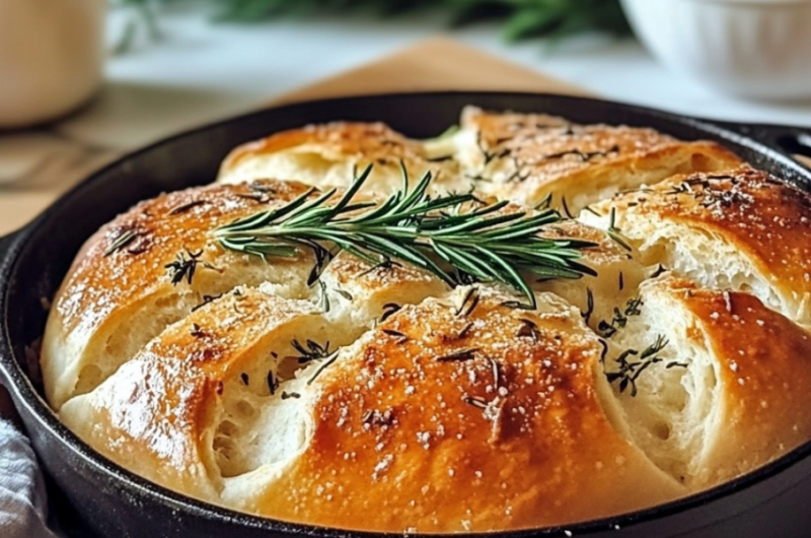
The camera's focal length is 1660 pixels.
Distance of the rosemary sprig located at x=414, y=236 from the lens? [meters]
Approximately 0.481 m
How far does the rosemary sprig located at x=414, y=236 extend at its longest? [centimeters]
Approximately 11.0 cm
